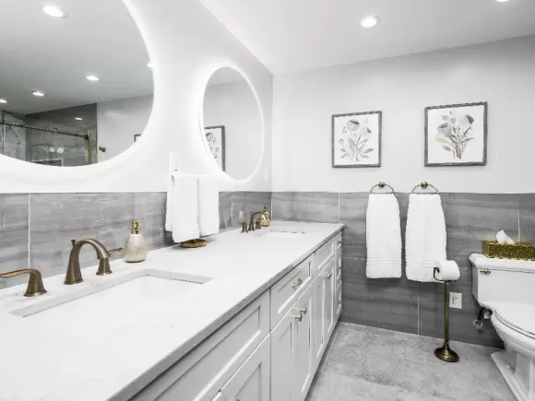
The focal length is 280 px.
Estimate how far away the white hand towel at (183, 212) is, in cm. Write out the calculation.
Opposite edges: (181, 173), (183, 241)
Real size ≈ 32.9 cm
Size in the image = √((183 - 181)² + (241 - 173)²) = 68 px
Distance from the camera = focal length × real size / size in the image = 280 × 32.9 / 68 = 135.5 cm
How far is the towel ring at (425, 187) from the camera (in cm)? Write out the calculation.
Opposite edges: (410, 191), (439, 191)
Real size ≈ 23.0 cm
Size in the image = 439 - 410 = 29 px
Distance from the camera = focal length × real size / size in the image = 280 × 23.0 / 29 = 222.1 cm
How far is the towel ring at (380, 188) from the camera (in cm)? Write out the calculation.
Opposite edges: (369, 191), (395, 191)
Real size ≈ 22.0 cm
Size in the image = 395 - 369 = 26 px
Distance from the camera = focal length × real size / size in the image = 280 × 22.0 / 26 = 236.9 cm
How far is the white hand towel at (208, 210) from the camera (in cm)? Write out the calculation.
Opposite edges: (208, 176), (209, 235)
Real size ≈ 31.2 cm
Size in the image = √((209 - 208)² + (235 - 176)²) = 59 px
Distance from the camera = focal length × real size / size in the image = 280 × 31.2 / 59 = 148.1 cm
